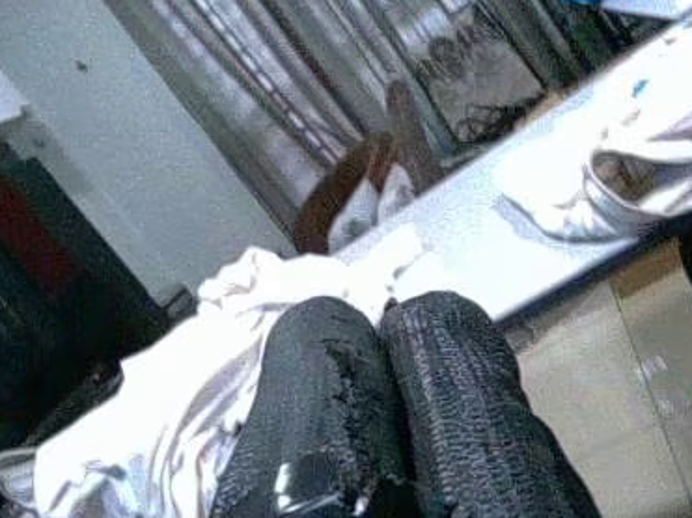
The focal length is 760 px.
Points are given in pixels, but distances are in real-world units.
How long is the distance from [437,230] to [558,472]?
3.348 ft

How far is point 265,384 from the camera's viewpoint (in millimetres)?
77

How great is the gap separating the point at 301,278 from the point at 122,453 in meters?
0.291

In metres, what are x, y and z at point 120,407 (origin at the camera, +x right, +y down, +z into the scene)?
(-0.272, 0.177, 0.884)

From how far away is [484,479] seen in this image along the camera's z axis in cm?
6.4

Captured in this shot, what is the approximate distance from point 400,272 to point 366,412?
0.939 metres

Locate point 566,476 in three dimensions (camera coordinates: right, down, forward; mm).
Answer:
(20, 20, 67)

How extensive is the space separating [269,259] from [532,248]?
1.170ft

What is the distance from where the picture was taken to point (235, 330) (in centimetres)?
91.7

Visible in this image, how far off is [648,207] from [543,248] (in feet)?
0.463

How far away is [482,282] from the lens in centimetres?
77.8

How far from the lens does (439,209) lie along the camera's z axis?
3.831 ft

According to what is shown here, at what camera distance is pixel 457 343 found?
80 millimetres

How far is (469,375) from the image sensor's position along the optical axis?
74 millimetres

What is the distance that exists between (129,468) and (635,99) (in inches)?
27.10

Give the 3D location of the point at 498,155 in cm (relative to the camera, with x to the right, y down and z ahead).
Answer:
(24.6, -16.9, 122.1)

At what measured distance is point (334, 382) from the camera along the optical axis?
72 millimetres

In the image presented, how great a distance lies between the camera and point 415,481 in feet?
0.217
